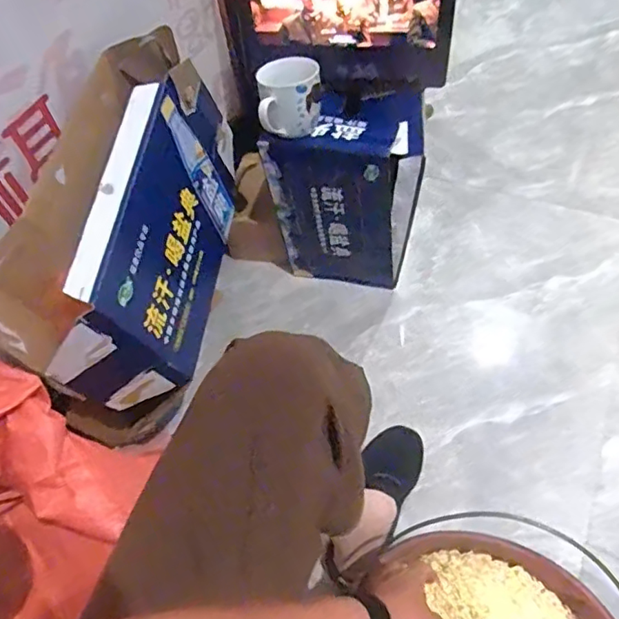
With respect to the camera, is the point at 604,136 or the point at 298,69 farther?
the point at 604,136

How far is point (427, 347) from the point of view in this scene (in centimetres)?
94.8

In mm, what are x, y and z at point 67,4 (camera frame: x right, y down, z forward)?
(-287, -361, 656)

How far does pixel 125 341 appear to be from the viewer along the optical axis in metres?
0.649

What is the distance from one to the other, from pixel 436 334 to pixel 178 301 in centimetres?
45.5

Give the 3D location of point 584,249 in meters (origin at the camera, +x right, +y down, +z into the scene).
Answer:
(0.515, -0.112, 1.038)

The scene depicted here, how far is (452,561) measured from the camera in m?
0.639

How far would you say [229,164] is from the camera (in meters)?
0.938

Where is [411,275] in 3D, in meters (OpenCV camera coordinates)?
(0.188, -0.063, 1.023)

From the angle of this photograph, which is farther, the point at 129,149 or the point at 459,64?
the point at 459,64

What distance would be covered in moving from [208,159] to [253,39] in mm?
204

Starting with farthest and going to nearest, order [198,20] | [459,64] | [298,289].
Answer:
[459,64] > [298,289] > [198,20]

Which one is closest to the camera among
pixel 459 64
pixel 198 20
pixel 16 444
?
pixel 16 444

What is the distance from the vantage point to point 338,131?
794 millimetres

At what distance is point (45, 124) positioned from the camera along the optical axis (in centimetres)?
67.5

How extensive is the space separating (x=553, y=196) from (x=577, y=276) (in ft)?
0.720

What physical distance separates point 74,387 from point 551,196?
96.5cm

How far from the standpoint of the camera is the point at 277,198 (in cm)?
88.5

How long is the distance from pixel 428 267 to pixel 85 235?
63.1 centimetres

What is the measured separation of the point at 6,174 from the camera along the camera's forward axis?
645mm

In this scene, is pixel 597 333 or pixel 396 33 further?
pixel 597 333

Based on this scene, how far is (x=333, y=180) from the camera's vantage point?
0.817m

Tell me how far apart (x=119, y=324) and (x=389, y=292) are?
20.55 inches
